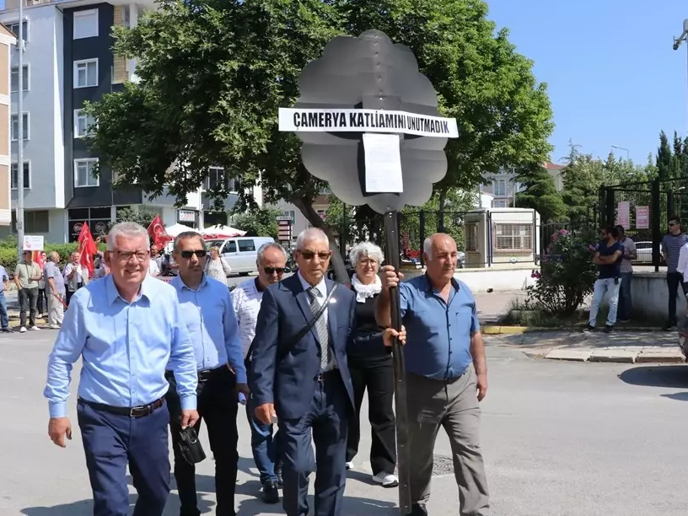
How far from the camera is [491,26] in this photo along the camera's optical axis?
3320 centimetres

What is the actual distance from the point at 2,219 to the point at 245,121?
2934 cm

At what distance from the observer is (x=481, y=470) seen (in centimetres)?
545

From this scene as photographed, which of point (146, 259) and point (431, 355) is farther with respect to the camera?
point (431, 355)

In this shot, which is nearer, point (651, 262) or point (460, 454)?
point (460, 454)

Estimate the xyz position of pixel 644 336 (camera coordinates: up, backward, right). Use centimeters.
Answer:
(-135, -1545, 514)

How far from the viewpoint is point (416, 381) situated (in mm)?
5515

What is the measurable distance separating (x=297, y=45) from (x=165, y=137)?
15.7 feet

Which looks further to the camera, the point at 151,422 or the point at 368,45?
the point at 368,45

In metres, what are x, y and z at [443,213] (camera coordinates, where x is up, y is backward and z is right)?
(1.32, -27.34, 2.99)

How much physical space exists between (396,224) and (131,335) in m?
1.65

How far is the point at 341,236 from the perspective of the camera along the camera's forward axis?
91.9 feet

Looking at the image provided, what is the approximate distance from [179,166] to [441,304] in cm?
2232

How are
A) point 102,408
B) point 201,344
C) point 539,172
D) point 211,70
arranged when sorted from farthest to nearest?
1. point 539,172
2. point 211,70
3. point 201,344
4. point 102,408

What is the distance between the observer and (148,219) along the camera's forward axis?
5218cm

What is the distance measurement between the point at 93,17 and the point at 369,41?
5271 centimetres

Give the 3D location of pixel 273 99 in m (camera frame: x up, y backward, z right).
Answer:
(3.89, -22.65, -1.72)

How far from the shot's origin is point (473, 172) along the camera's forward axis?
3013cm

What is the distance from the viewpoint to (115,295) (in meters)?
4.55

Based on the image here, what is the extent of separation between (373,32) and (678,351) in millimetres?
9796

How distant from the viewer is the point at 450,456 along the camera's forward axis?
25.5ft

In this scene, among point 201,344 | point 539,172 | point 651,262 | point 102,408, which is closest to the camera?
point 102,408

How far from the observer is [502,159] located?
3143cm
